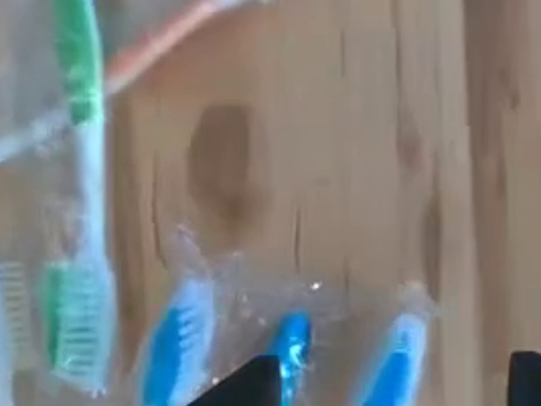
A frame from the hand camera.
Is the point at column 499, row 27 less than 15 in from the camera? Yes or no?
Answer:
Yes.
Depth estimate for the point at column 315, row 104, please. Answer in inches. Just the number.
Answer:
6.8
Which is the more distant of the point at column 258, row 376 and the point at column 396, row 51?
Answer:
point at column 396, row 51
